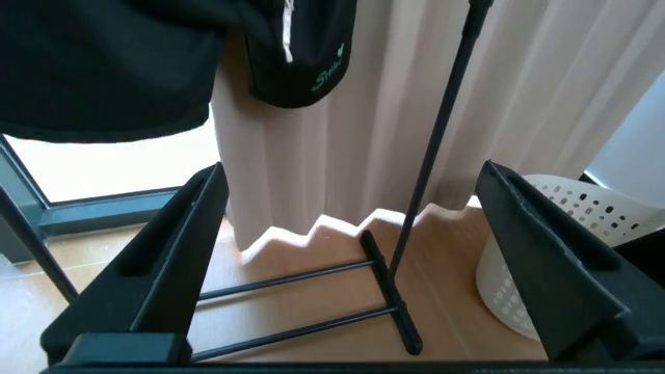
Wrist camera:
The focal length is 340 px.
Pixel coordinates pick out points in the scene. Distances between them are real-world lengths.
The distance separating point (360, 48) and point (260, 353) is roughly 31.7in.
As the crow flies, point (445, 293) to point (266, 251) is 23.1in.
Seen from the camera, point (260, 353) lies at a depth of 35.1in.
Point (113, 95) and point (285, 65) are 9.3in apart.
Looking through the camera, point (266, 251) is about 44.6in away.
The z-distance from the camera to point (285, 65) is 20.0in.
Relative to point (360, 48), point (445, 293) is further back by 11.4in.
